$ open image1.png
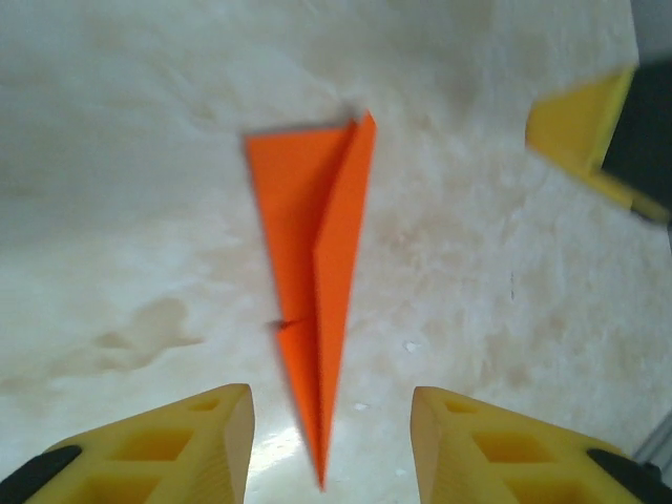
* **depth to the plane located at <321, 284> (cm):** 21
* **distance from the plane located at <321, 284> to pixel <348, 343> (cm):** 5
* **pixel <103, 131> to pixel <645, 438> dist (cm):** 57
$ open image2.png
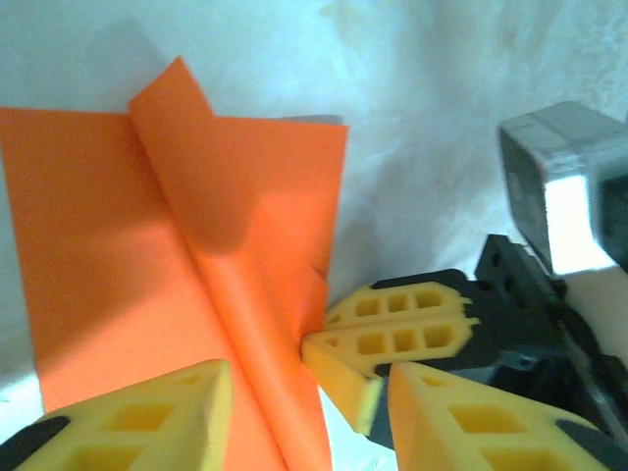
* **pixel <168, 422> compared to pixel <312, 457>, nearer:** pixel <168, 422>
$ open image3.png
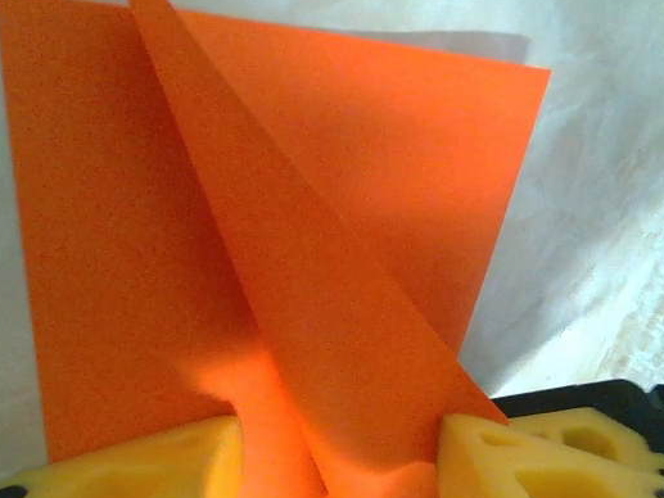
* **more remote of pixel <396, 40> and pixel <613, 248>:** pixel <613, 248>
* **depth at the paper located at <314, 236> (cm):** 7
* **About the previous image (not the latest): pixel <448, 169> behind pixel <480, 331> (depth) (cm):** 7
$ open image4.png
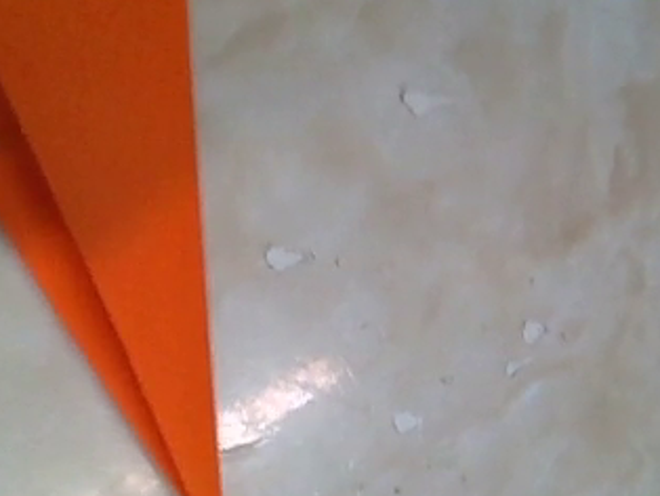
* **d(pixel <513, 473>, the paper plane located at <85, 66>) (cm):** 15
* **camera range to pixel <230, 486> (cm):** 18
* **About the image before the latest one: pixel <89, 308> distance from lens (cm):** 7
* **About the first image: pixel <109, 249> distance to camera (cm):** 18
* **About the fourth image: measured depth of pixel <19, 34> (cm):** 15
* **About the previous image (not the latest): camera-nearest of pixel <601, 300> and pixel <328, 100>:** pixel <328, 100>
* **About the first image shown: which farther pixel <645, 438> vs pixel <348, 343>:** pixel <645, 438>
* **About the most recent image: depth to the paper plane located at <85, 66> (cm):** 15
